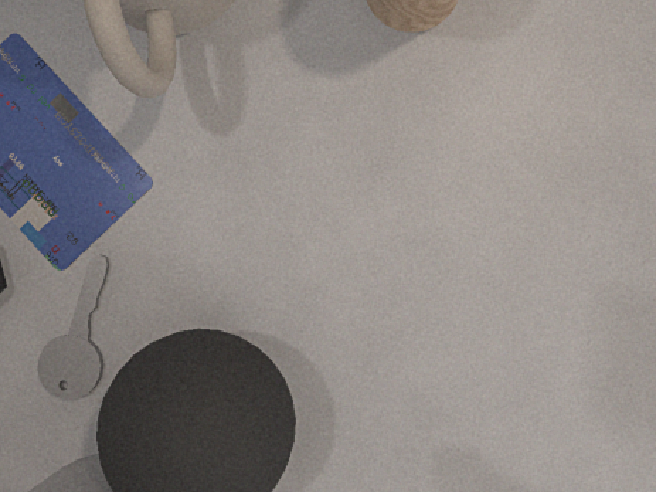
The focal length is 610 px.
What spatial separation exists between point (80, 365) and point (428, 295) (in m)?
0.142

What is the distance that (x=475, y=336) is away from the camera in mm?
240

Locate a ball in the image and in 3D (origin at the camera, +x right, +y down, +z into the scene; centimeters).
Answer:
(196,430), at (-3.9, 5.4, 18.1)

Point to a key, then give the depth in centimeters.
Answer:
(77,346), 24.7 centimeters

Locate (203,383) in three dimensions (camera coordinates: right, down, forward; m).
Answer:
(-0.038, 0.042, 0.188)

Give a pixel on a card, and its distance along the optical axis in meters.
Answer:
[38, 152], 0.251 meters

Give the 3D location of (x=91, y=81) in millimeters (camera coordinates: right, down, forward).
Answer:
(-96, -67, 251)

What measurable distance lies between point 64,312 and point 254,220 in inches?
3.41

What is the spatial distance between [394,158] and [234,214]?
68mm

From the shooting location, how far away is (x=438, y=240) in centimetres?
24.1

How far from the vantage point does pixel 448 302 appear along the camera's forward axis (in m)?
0.241

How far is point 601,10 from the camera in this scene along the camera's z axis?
0.237 metres

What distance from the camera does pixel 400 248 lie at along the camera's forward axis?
242 millimetres

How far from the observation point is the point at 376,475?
9.54 inches

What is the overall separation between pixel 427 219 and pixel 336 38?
80mm

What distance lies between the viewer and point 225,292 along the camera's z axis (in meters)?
0.247

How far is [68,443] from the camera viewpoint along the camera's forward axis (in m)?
0.251
